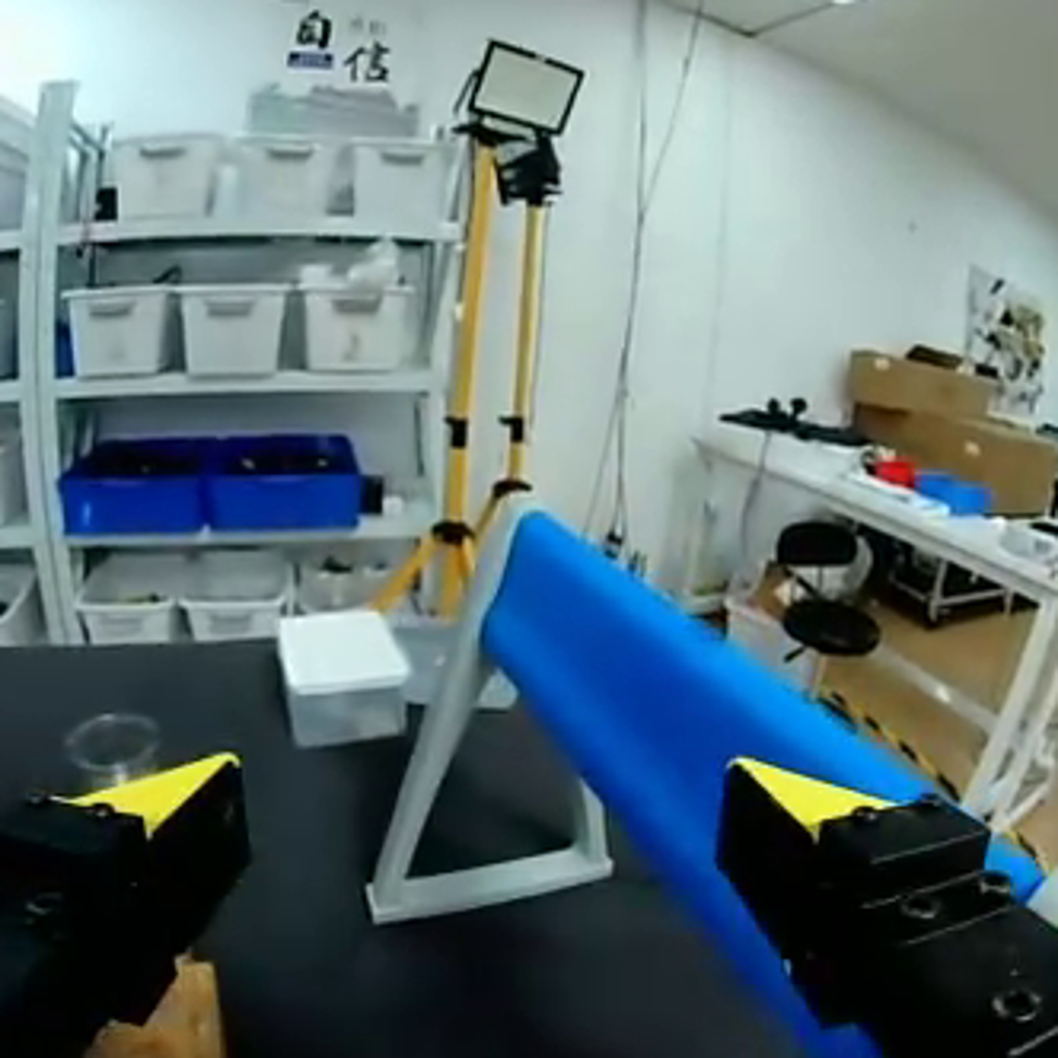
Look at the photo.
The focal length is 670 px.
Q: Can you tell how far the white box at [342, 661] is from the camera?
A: 56.6 centimeters.
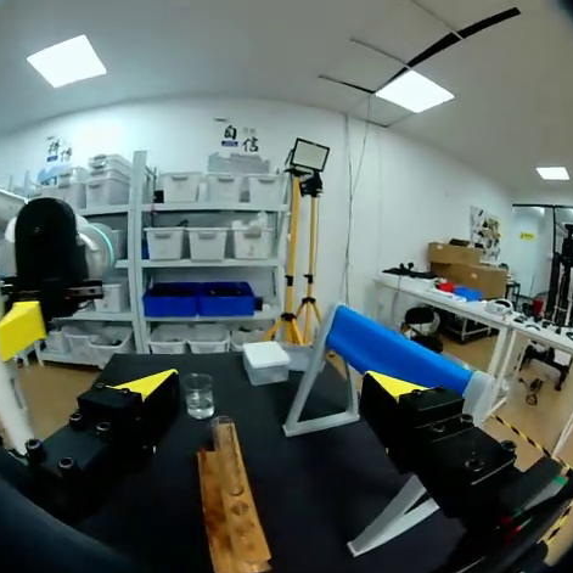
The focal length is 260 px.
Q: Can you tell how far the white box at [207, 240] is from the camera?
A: 172.8 centimeters.
